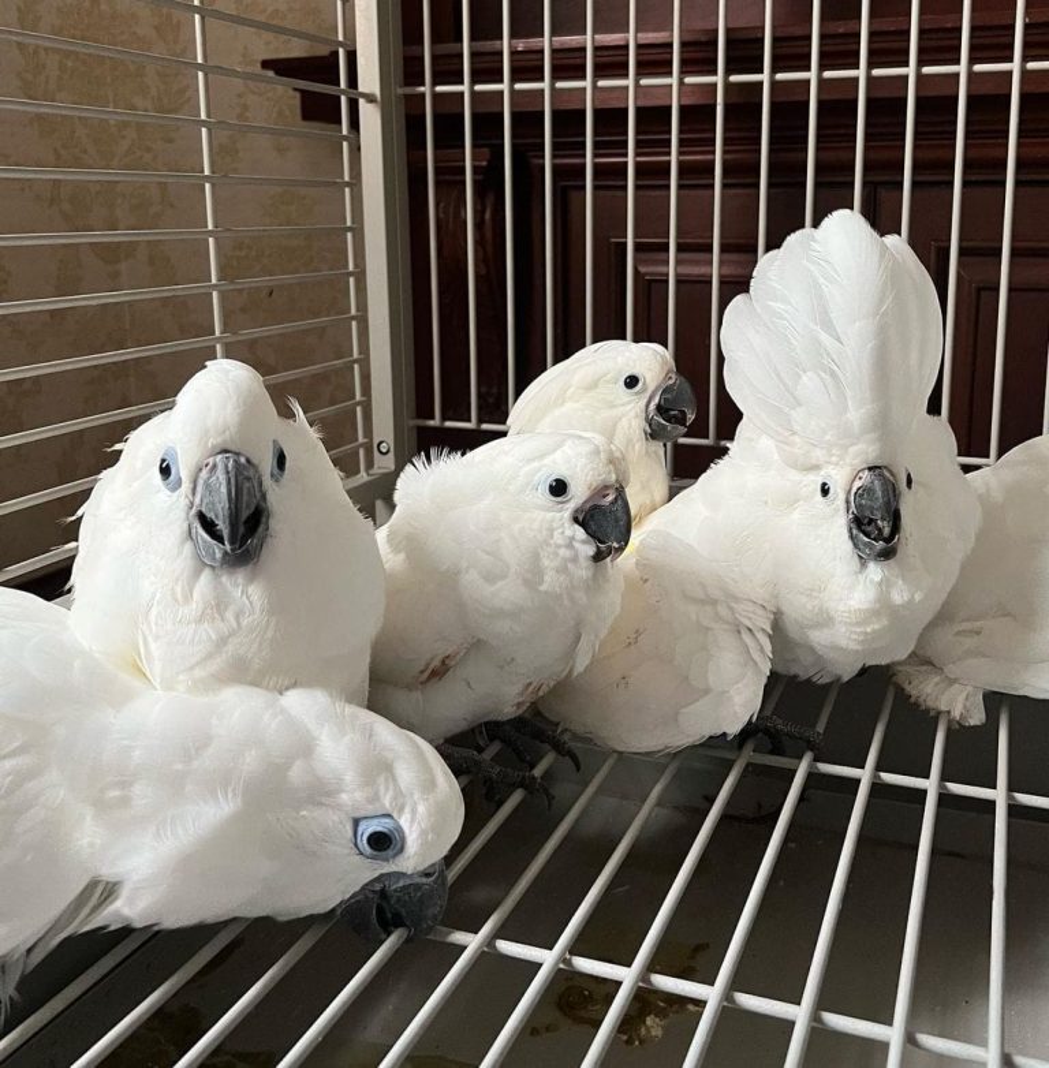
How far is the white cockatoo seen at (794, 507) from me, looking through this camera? Around 76.0 cm
